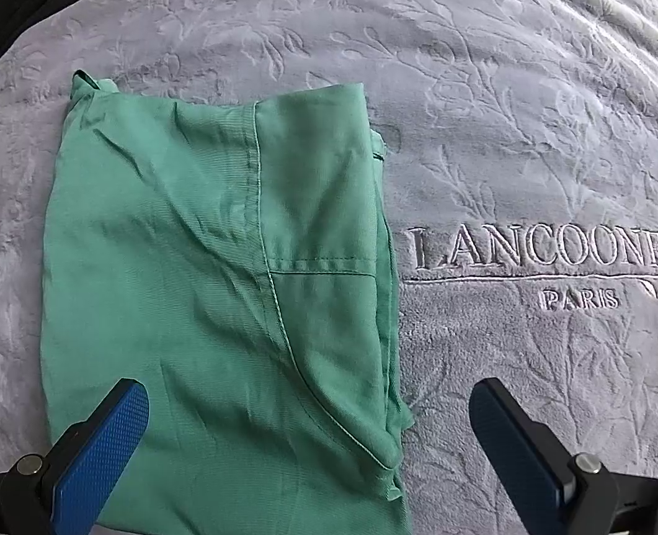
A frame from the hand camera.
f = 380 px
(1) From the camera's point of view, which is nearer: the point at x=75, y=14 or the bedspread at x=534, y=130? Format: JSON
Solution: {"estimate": "bedspread at x=534, y=130"}
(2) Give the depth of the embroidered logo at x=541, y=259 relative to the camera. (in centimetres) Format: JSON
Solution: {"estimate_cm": 22.5}
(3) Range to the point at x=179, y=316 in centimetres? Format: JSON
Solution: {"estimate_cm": 21.3}
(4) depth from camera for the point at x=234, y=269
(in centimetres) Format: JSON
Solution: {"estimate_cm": 21.2}
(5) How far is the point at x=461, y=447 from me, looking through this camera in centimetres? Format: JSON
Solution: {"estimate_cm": 20.7}
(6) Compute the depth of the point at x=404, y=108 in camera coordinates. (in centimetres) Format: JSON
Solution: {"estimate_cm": 25.9}
